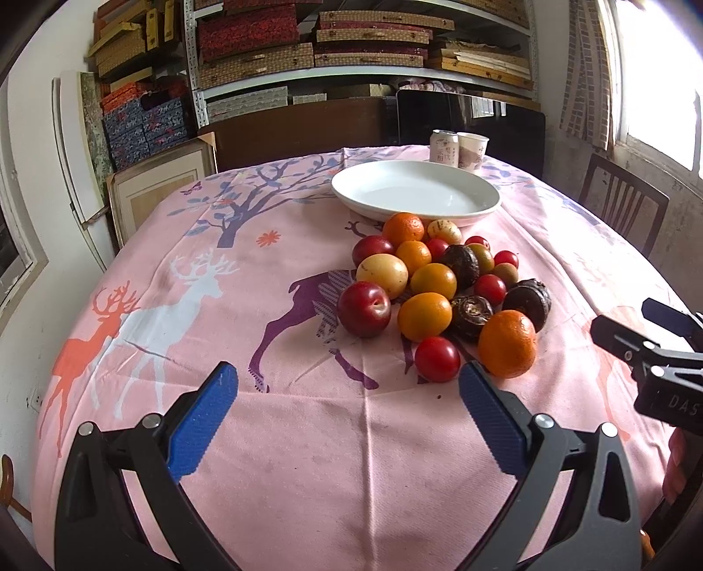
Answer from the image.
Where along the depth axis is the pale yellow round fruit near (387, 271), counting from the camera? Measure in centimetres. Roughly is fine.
22 centimetres.
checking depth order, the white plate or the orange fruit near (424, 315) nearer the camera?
The orange fruit.
